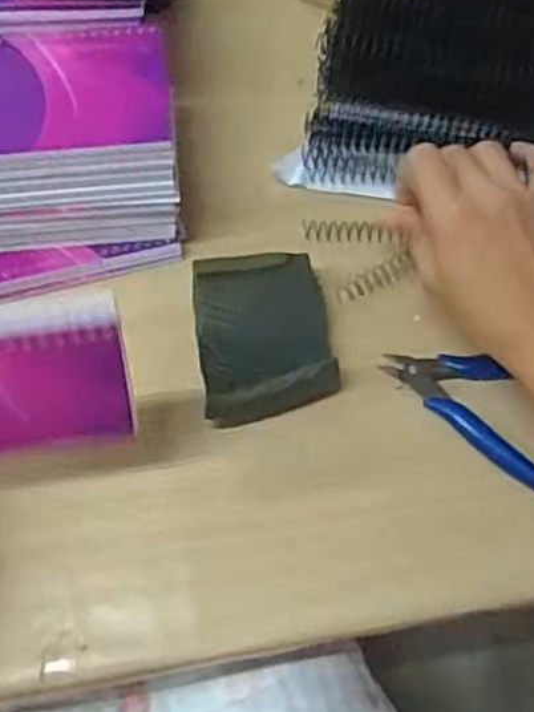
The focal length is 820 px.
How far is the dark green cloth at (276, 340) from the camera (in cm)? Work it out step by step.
Opposite edges: (262, 253), (262, 421)
Actual size ≈ 9.2 cm
Size in pixels = 421 − 253 = 168 px
Distance = focal length × actual size ÷ size in pixels = 820 × 9.2 ÷ 168 = 44.9 cm
